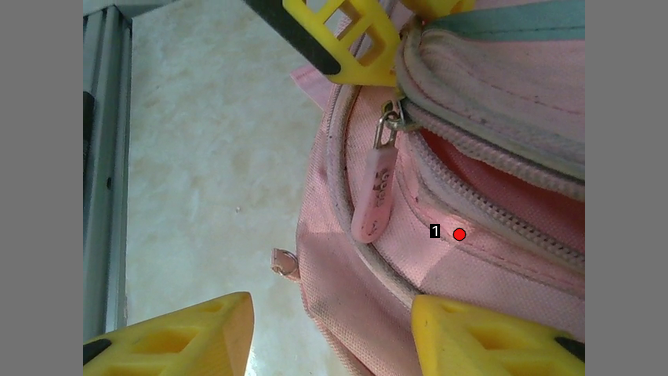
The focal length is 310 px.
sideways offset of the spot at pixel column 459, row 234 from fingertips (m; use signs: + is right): 0.033
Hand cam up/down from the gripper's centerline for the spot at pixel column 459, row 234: up
